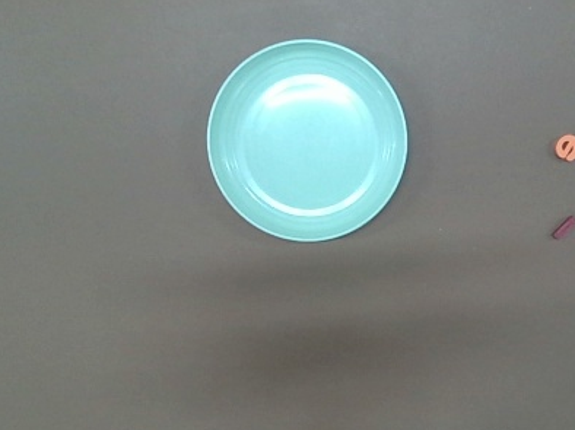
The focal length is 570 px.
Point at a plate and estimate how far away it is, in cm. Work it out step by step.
Position in the image: (307, 124)
Opposite edges: (307, 40), (307, 241)
Apparent span = 241 − 40 = 201 px
Real span ≈ 19.8 cm
Distance from the camera = focal length × real span ÷ apparent span = 570 × 19.8 ÷ 201 = 56.1 cm
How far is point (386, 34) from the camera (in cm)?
56.1
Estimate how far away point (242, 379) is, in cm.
62.8
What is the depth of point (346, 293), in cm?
61.0
